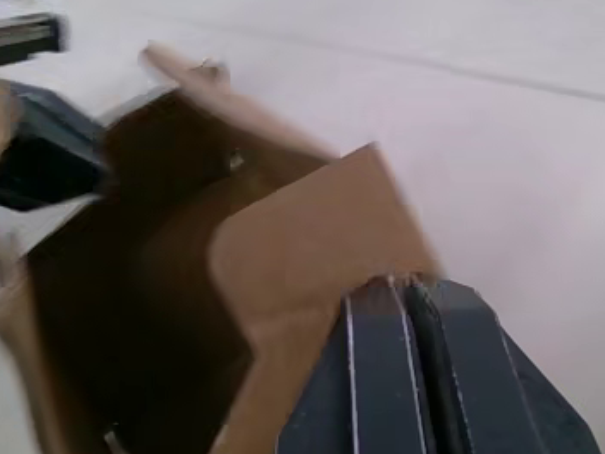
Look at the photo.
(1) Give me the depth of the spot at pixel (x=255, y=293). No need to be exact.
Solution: 10 cm
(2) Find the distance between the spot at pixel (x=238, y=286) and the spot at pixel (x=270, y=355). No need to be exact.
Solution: 1 cm
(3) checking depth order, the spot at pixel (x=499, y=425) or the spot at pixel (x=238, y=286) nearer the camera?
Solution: the spot at pixel (x=499, y=425)
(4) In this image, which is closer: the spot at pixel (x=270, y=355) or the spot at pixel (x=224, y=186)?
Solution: the spot at pixel (x=270, y=355)
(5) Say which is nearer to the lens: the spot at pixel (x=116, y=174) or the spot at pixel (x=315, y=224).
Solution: the spot at pixel (x=315, y=224)
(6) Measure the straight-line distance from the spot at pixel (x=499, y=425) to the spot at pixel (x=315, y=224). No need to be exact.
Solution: 5 cm
